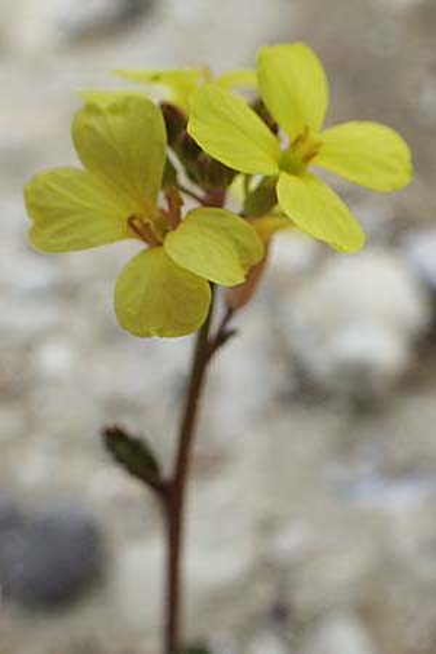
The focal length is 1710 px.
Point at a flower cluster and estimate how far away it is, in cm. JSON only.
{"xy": [199, 157], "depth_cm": 14.4}
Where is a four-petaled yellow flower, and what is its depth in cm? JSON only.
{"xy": [138, 214], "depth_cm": 14.1}
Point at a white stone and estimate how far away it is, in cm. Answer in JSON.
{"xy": [356, 321], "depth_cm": 24.5}
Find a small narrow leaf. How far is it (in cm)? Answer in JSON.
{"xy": [132, 455], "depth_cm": 16.0}
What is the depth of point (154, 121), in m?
0.138
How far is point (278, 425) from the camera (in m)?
0.237
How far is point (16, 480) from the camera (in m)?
0.227
